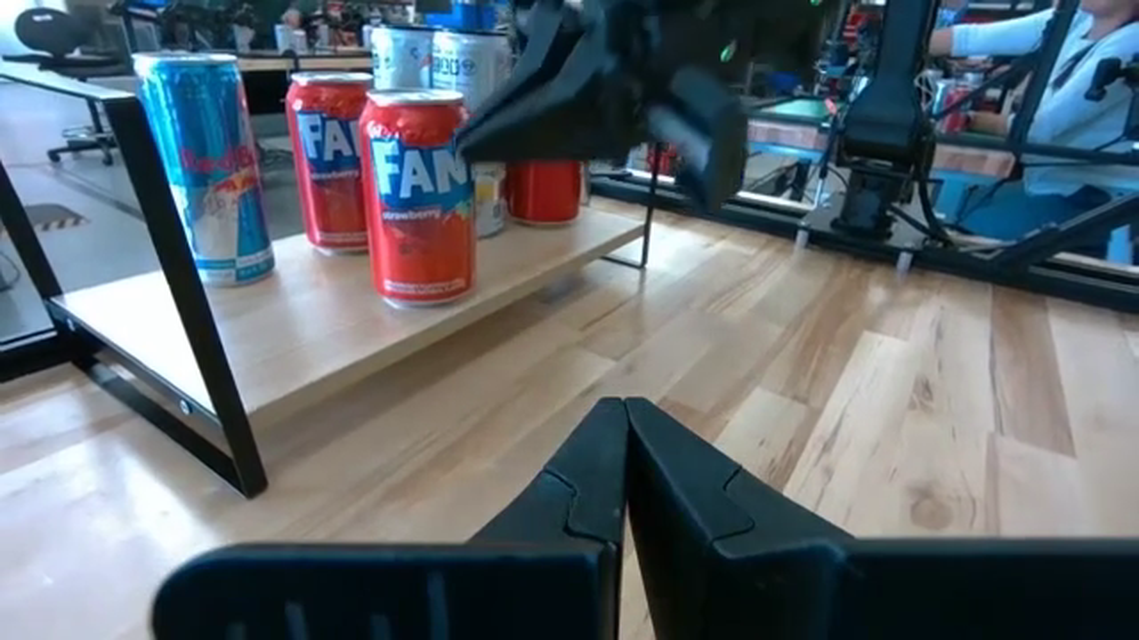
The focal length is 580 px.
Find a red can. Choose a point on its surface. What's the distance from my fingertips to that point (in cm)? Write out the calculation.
Where the fingertips would meet: at (626, 426), depth ≈ 11.0 cm
Red can: at (419, 196), depth ≈ 32.9 cm
Ahead = object depth − fingertip depth = 32.9 − 11.0 = 21.9 cm
Right of the fingertips ≈ -9.8 cm
Down from the fingertips ≈ -9.3 cm
Straight-line distance = √(ahead² + right² + down²) = √(21.9² + (-9.8)² + (-9.3)²) = 25.7 cm
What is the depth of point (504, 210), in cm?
47.7
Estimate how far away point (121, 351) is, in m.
0.294
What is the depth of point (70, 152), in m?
4.393
